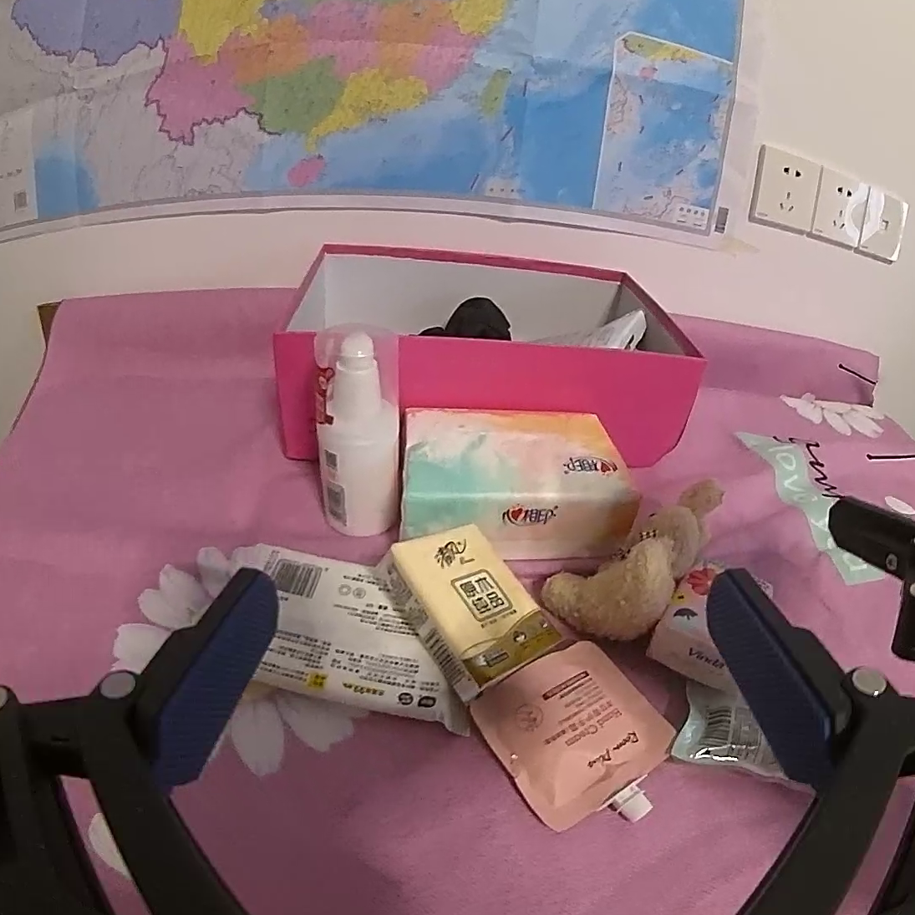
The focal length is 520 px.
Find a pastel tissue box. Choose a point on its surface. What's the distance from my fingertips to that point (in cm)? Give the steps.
Where the fingertips would meet: pixel (489, 563), depth ≈ 13.1 cm
Pastel tissue box: pixel (545, 482), depth ≈ 26.0 cm
Forward = object depth - fingertip depth = 26.0 - 13.1 = 12.9 cm
Right of the fingertips ≈ 2.8 cm
Down from the fingertips ≈ -0.8 cm
Total distance = √(forward² + right² + down²) = √(12.9² + 2.8² + (-0.8)²) = 13.2 cm
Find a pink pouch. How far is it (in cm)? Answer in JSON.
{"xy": [573, 731], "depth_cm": 18.3}
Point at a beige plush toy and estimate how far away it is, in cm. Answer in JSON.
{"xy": [624, 599], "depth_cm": 21.0}
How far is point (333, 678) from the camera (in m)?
0.193
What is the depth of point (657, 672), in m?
0.222
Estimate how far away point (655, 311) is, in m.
0.402
